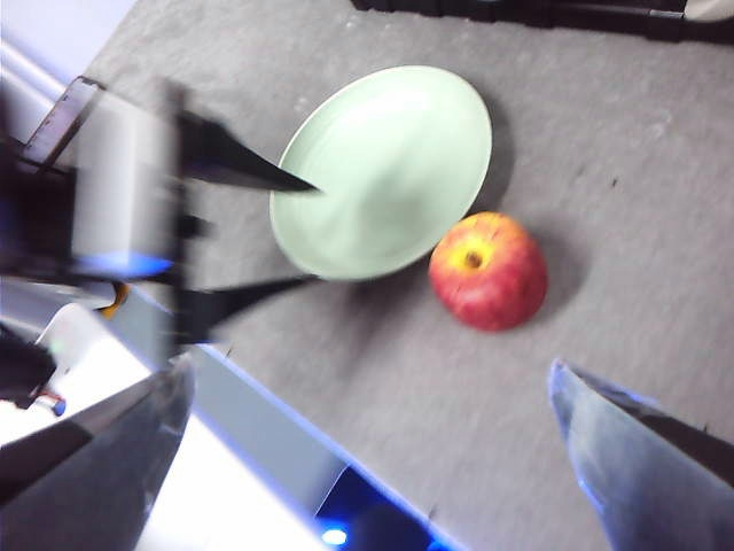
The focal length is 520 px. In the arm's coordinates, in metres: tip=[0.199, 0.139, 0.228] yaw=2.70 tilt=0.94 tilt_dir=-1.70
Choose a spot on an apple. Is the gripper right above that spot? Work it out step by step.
Apple: pixel (487, 274)
Where the gripper would land: (515, 481)
Error right in the image ≈ 0.009 m (measured in the arm's xy plane; from this camera angle, the point appears left of the landing spot)
Error up in the image ≈ 0.105 m
Image right, in the arm's axes = (cos(yaw), sin(yaw)) = (cos(2.70), sin(2.70)) = (-0.904, 0.427)
Image up, in the arm's axes = (-sin(yaw), cos(yaw)) = (-0.427, -0.904)
Move = error right × image right + error up × image up = 0.009 × (-0.904, 0.427) + 0.105 × (-0.427, -0.904) = (-0.053, -0.091) m
New position = tip + move = (0.199, 0.139) + (-0.053, -0.091) = (0.146, 0.048) m
Distance to move = √((-0.053)² + (-0.091)²) = 0.105 m
Lined up (within 0.02 m)? 0.105 ≥ 0.02, so no
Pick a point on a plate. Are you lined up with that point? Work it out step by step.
Plate: pixel (393, 149)
Where the gripper would land: (515, 481)
Error right in the image ≈ -0.070 m
Error up in the image ≈ 0.277 m
Image right, in the arm's axes = (cos(yaw), sin(yaw)) = (cos(2.70), sin(2.70)) = (-0.904, 0.427)
Image up, in the arm's axes = (-sin(yaw), cos(yaw)) = (-0.427, -0.904)
Move = error right × image right + error up × image up = -0.070 × (-0.904, 0.427) + 0.277 × (-0.427, -0.904) = (-0.055, -0.280) m
New position = tip + move = (0.199, 0.139) + (-0.055, -0.280) = (0.144, -0.141) m
Distance to move = √((-0.055)² + (-0.280)²) = 0.285 m
Lined up (within 0.02 m)? 0.285 ≥ 0.02, so no
